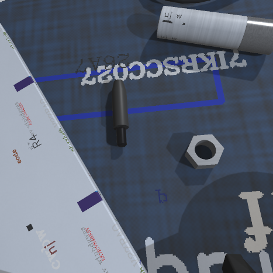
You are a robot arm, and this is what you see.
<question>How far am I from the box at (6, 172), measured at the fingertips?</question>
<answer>about 2.4 in</answer>
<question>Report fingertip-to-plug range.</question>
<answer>about 3.0 in</answer>
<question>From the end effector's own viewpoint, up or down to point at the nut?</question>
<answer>up</answer>
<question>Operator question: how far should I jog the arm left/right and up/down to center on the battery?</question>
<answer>2.5 in right and 3.5 in up</answer>
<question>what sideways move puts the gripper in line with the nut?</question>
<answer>2.2 in right</answer>
